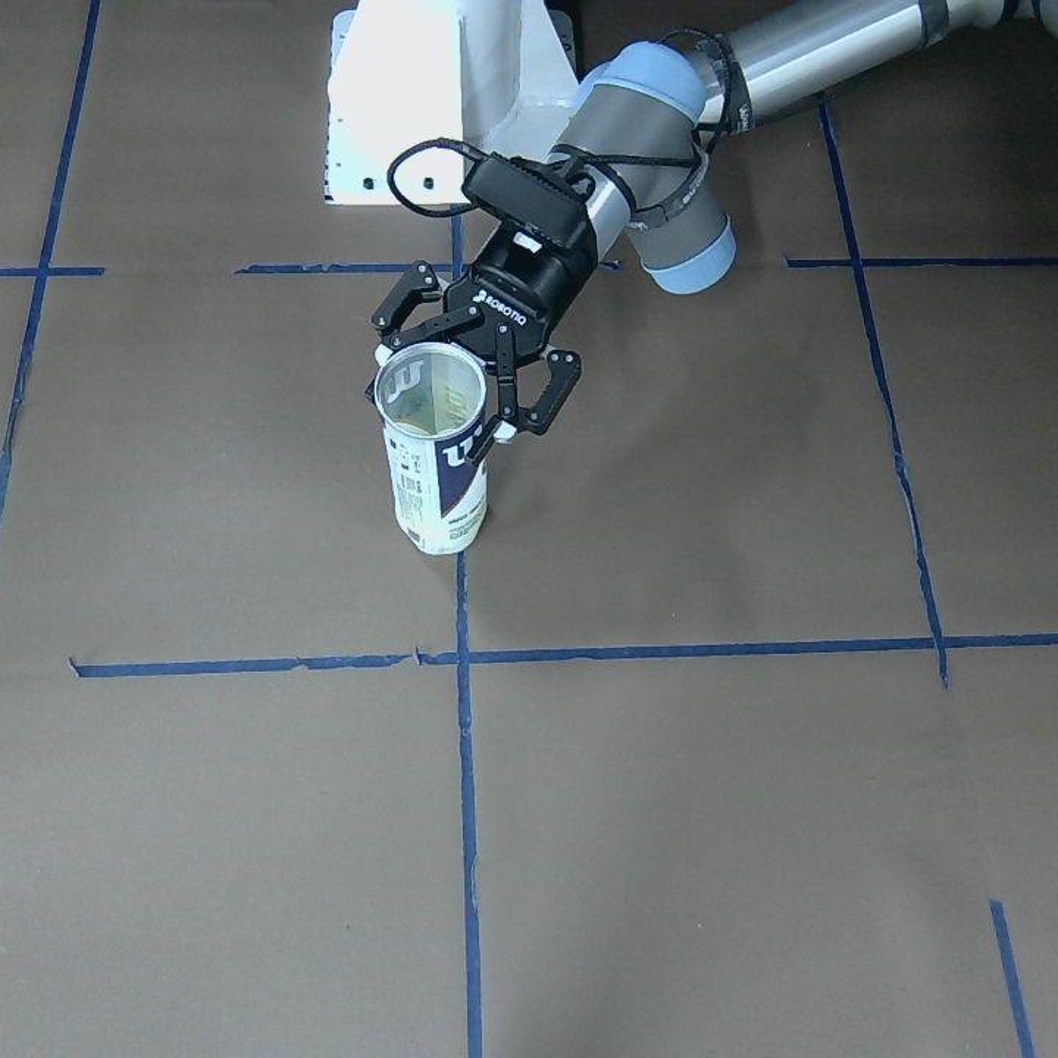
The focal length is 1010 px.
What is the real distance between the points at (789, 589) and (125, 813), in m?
0.566
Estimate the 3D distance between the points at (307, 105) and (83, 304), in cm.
32.1
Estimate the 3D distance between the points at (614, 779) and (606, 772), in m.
0.010
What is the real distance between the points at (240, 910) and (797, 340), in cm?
70.1
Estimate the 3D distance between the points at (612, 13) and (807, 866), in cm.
92.5
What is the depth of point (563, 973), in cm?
74.2
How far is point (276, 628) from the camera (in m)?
0.841
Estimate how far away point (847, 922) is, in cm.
76.3
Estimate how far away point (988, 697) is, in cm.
84.2
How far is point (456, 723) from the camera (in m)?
0.812
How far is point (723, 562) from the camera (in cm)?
88.0
